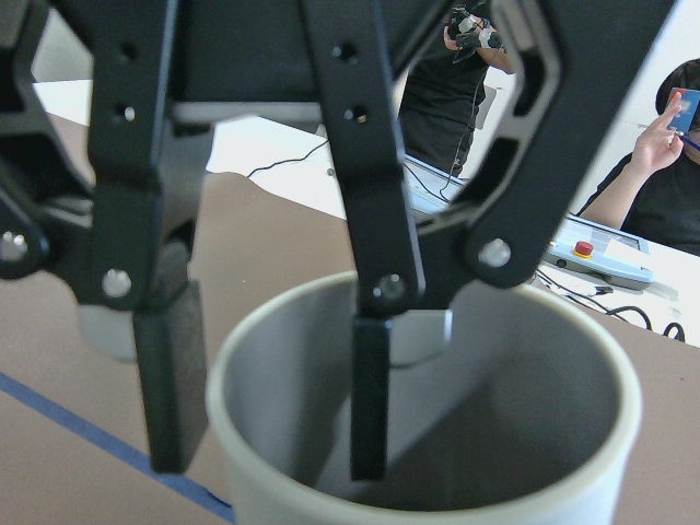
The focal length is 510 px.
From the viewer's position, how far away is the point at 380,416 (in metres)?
0.102

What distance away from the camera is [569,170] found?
0.088m

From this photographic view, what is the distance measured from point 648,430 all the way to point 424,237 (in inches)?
15.65

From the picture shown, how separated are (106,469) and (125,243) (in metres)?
0.232

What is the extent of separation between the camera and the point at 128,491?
0.264 m

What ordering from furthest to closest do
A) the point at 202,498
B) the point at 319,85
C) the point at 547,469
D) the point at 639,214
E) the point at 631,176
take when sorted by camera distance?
the point at 639,214
the point at 631,176
the point at 202,498
the point at 547,469
the point at 319,85

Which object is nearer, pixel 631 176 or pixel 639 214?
pixel 631 176

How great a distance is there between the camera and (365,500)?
153 millimetres

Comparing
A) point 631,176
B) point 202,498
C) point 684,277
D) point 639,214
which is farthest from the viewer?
point 639,214

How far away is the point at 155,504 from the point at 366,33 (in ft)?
0.866

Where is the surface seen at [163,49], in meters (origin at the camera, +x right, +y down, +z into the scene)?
(-0.031, -0.035, 0.085)

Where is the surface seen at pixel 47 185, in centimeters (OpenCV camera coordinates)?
(-6.5, -1.6, 10.8)

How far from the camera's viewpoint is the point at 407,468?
157 millimetres

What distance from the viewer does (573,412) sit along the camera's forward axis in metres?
0.116

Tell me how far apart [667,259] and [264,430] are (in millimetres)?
1160

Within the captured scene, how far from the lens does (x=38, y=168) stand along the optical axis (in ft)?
0.351

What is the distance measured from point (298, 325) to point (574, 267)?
2.809 ft

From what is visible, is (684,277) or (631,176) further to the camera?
(631,176)

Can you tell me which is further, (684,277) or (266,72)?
(684,277)

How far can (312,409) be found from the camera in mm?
141

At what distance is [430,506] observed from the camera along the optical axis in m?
0.159

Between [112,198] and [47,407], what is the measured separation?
0.268 m

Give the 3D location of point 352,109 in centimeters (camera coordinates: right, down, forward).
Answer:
(0.0, -2.5, 8.5)
